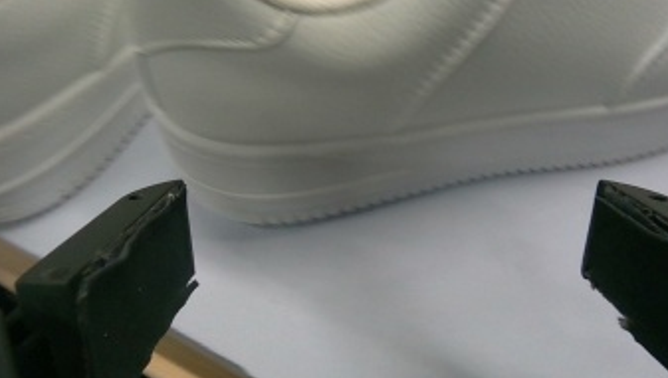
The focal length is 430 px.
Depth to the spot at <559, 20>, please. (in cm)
around 11.8 centimetres
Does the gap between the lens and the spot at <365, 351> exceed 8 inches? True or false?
false
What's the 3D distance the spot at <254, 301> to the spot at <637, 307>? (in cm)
around 10.6 centimetres
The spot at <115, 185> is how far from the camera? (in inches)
around 6.9 inches
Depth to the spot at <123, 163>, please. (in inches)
around 7.2 inches
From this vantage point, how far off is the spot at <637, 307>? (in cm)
around 7.8 centimetres
